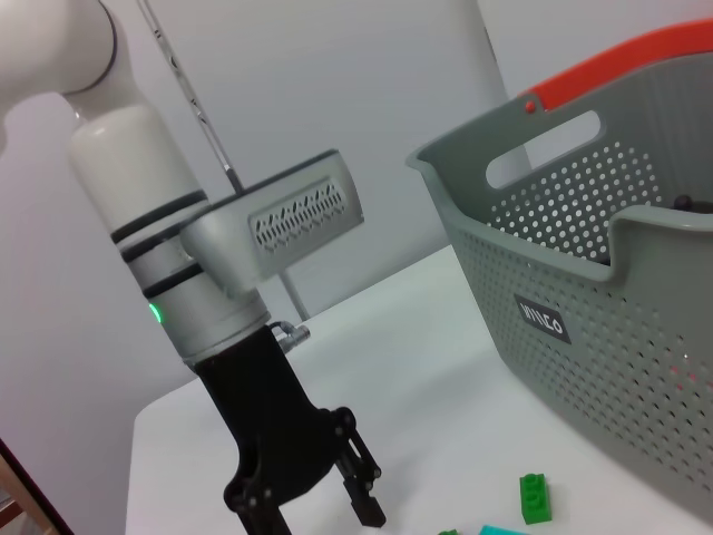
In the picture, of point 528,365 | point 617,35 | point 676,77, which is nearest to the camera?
point 528,365

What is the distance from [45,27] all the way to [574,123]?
0.579 meters

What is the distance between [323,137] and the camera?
78.6cm

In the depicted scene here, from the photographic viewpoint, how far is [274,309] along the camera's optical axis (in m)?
0.832

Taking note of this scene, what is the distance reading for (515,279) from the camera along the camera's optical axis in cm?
41.8

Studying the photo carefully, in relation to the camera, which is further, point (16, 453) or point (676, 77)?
point (16, 453)

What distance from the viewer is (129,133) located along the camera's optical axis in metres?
0.385

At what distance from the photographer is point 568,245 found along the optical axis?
0.595 metres

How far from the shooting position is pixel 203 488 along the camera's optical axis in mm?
601

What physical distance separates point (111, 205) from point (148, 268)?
41 mm

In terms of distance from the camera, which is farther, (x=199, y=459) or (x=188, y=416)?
(x=188, y=416)

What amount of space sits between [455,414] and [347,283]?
0.338 metres

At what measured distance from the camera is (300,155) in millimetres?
786

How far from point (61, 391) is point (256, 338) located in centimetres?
52.5

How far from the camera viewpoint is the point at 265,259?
0.369 metres

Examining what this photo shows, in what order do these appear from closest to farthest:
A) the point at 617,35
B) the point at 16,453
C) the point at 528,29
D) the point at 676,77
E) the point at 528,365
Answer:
the point at 528,365 < the point at 676,77 < the point at 617,35 < the point at 528,29 < the point at 16,453

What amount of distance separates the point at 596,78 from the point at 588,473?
1.041ft

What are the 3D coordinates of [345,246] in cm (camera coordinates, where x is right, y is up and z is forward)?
(-2.2, 2.9, 83.4)

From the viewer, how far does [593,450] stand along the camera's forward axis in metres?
0.444

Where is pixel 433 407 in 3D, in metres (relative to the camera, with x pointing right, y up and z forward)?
(0.058, -0.113, 0.559)

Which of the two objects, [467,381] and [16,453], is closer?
[467,381]

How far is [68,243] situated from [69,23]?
1.469ft

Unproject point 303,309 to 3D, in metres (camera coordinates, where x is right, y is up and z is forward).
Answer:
(-0.075, -0.049, 0.843)
